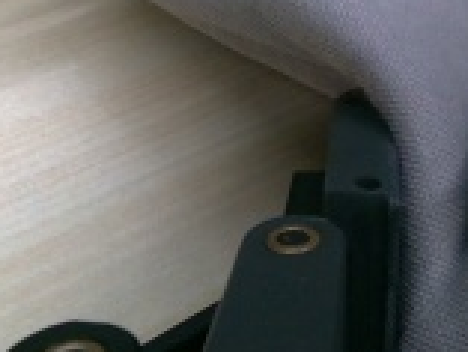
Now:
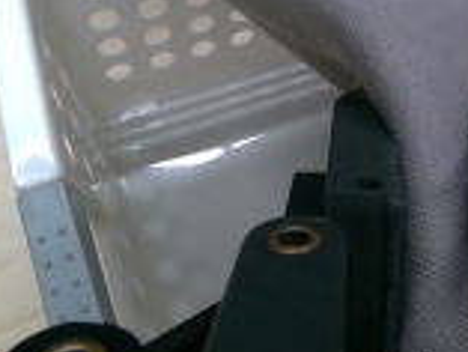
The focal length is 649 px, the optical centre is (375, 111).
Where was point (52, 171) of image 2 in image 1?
out of view
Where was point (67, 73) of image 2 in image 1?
out of view
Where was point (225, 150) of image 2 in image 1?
out of view
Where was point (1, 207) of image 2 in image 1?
out of view
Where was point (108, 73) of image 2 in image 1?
out of view
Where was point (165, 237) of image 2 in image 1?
out of view
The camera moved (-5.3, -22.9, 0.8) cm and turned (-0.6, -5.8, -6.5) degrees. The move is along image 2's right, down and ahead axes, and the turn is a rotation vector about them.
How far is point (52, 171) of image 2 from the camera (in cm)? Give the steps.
In image 1: out of view, so can't triangulate
Depth by eye ≈ 14.6 cm
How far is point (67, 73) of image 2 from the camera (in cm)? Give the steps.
In image 1: out of view, so can't triangulate
Depth by eye ≈ 19.5 cm
